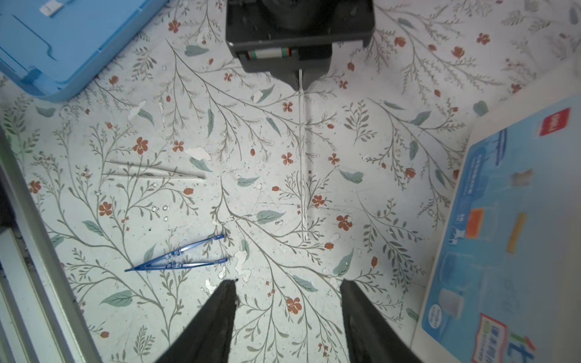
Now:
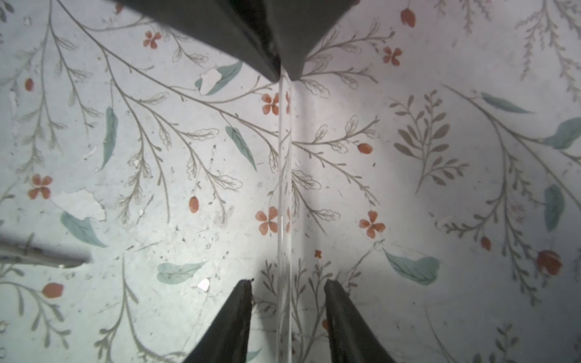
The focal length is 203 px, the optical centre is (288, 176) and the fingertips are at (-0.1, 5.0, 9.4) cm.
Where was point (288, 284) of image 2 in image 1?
[297, 185]
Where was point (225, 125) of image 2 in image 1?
[266, 116]
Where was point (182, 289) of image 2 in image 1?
[249, 189]
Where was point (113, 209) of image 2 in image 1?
[214, 155]
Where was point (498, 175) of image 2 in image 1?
[390, 136]
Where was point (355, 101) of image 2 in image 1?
[326, 105]
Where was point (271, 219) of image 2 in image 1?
[288, 157]
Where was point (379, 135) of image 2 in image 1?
[337, 120]
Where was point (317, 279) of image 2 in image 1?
[309, 182]
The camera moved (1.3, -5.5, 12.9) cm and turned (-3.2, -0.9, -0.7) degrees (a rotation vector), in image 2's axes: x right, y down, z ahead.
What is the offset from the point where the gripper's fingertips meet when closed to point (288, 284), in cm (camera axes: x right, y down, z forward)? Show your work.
In image 1: (297, 185)
Lens distortion: small
Without the rotation = (297, 185) rotated by (3.2, 0.9, 0.7) degrees = (300, 174)
Disparity in y = 174 - 284 = -110 px
Pixels from centre = 174 - 176 = -2 px
Depth = (focal length * move down - pixels from centre * move ahead) / disparity = (203 * (-5.5) - (-2) * 12.9) / (-110) = (-1116.5 - (-25.8)) / (-110) = -1090.7 / (-110) = 9.9 cm
Right of the camera ≈ 0.0 cm
Down from the camera ≈ 5.0 cm
Offset = (right, down, depth) - fingertips = (0.0, 5.0, 9.9) - (-0.1, 5.0, 9.4) = (0.1, 0.0, 0.5) cm
Is that point where the fingertips would close? yes
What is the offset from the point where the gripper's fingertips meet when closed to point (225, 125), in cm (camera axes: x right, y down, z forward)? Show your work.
In image 1: (266, 116)
Lens distortion: small
Without the rotation = (266, 116) rotated by (3.2, 0.9, 0.7) degrees = (270, 103)
Disparity in x = 270 - 225 = 45 px
Pixels from centre = 270 - 288 = -18 px
Depth = (focal length * move right - pixels from centre * move ahead) / disparity = (203 * 1.3 - (-18) * 12.9) / 45 = (263.9 - (-232.2)) / 45 = 496.1 / 45 = 11.0 cm
Right of the camera ≈ -3.4 cm
Down from the camera ≈ -2.6 cm
Offset = (right, down, depth) - fingertips = (-3.4, -2.6, 11.0) - (-0.1, 5.0, 9.4) = (-3.3, -7.6, 1.6) cm
Is that point where the fingertips would close? no
